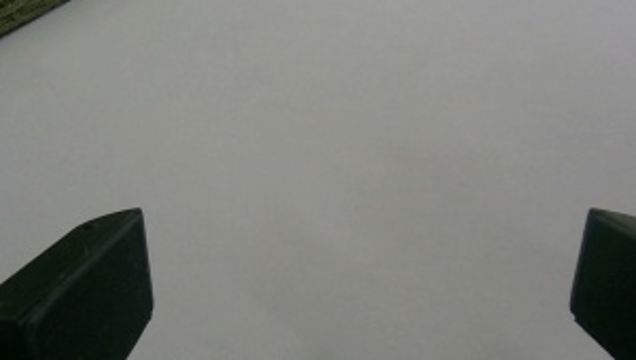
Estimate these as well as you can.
How far is it from pixel (439,170) over to pixel (299,238)? Report lengths in metres.
Answer:
0.079 metres
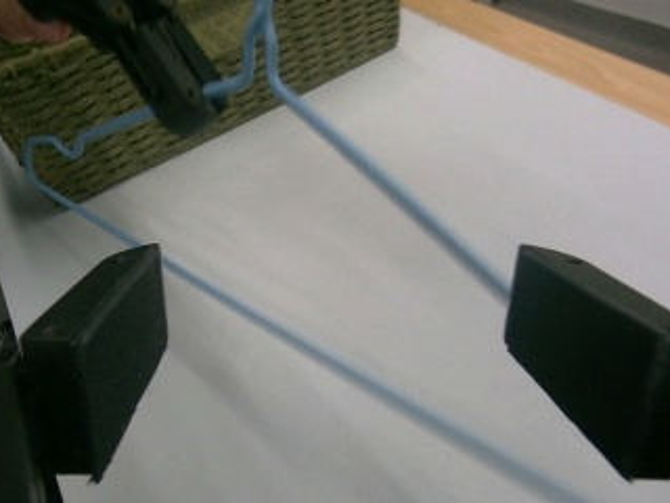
How far is it from pixel (17,168) over to pixel (421,271)? Report lengths in metres.
Answer:
0.381 metres
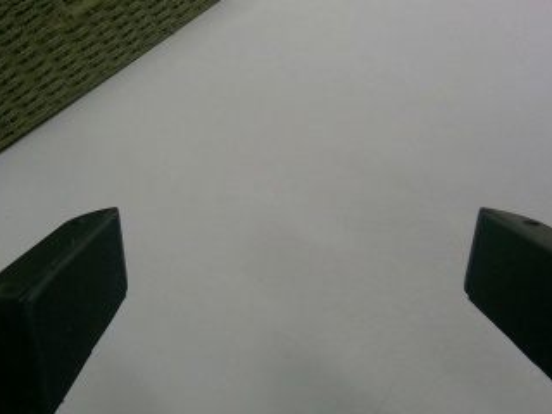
How far is it from pixel (490,28) over to pixel (126,100)? Report lengths in metres.
Answer:
0.341 metres
